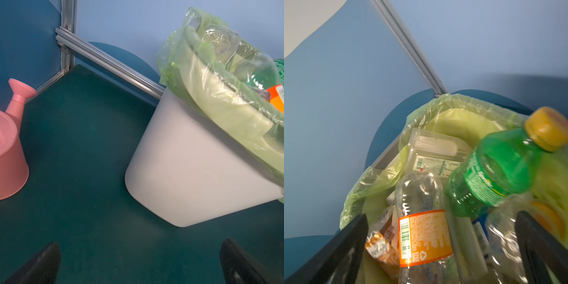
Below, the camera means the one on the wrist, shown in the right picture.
end effector line-up move for the yellow cap located at <548, 127> (metres; count right and up as positive): 0.09, 0.04
the green bottle located at <497, 170> side relative to gripper (left/right): right
the green bottle located at <497, 170> depth along approach from the jaw tips (metres): 0.05
